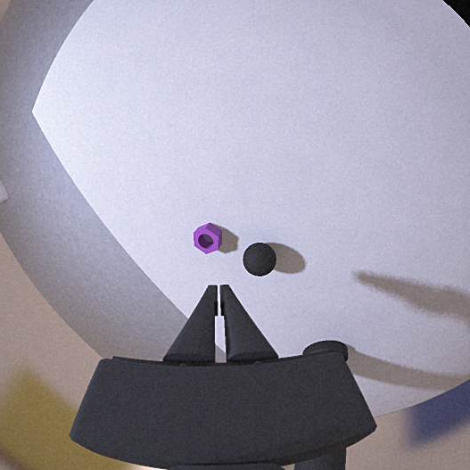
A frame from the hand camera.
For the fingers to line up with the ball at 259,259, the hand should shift five centimetres to the right.
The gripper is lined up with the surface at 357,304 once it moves twenty-one centimetres to the right and eight centimetres down.
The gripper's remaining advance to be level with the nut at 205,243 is twelve centimetres.
